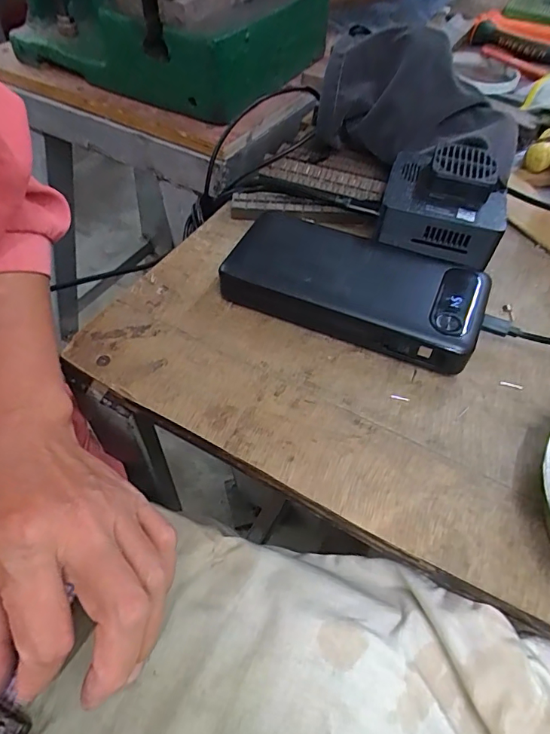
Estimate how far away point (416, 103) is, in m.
0.306
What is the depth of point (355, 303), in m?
0.281
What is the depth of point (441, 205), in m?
0.285
